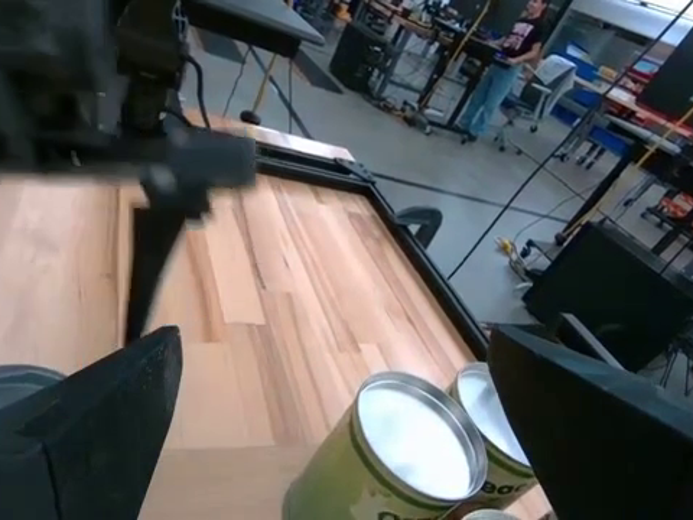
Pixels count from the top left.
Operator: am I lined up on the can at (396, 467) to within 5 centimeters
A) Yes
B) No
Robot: B) No
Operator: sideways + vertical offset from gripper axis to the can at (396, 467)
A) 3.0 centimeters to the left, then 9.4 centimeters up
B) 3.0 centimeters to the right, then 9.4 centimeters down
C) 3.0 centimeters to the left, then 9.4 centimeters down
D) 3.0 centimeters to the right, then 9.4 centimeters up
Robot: B) 3.0 centimeters to the right, then 9.4 centimeters down
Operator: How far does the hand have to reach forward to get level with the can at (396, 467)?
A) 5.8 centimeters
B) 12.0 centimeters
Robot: A) 5.8 centimeters
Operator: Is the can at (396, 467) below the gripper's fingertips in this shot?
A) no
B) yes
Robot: B) yes
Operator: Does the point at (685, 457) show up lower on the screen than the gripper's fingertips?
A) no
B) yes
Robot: B) yes
